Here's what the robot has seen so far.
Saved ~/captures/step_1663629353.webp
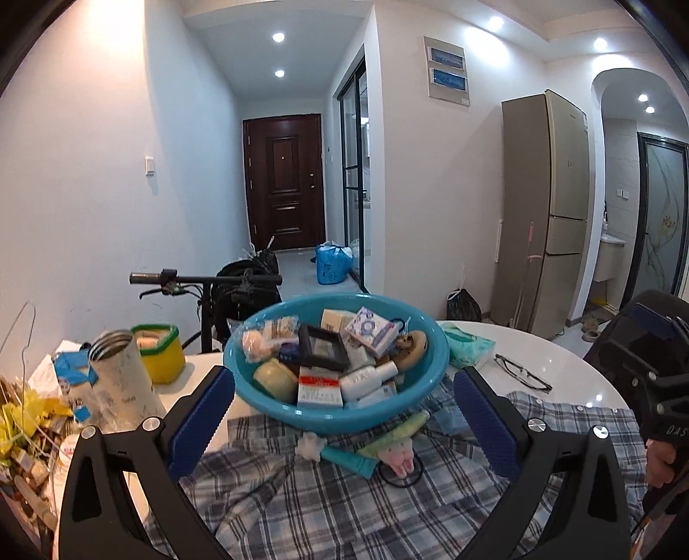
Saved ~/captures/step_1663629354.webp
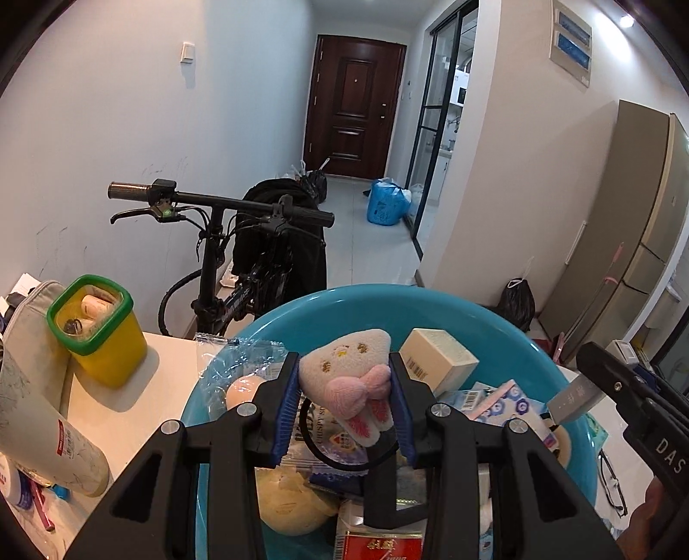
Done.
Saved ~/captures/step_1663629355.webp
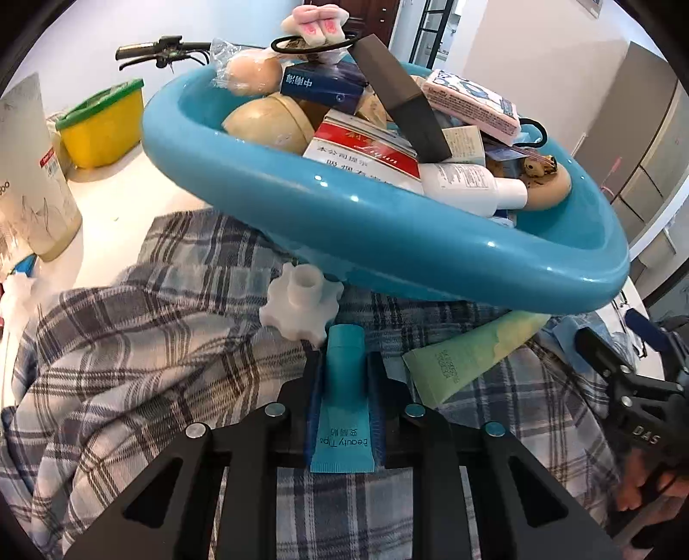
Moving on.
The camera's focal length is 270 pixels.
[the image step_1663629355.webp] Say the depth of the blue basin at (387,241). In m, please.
0.05 m.
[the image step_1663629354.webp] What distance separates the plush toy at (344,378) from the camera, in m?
0.10 m.
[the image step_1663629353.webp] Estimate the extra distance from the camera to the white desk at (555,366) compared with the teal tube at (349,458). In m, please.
0.12 m.
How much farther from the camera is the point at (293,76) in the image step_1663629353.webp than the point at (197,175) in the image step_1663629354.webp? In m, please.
1.36 m.
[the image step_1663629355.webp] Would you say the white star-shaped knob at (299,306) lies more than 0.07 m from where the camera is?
Yes.
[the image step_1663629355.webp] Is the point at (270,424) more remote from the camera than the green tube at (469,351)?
No.
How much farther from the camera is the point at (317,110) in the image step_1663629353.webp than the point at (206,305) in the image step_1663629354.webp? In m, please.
2.75 m.
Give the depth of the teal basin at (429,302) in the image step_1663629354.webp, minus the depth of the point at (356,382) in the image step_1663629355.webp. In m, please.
0.17 m.
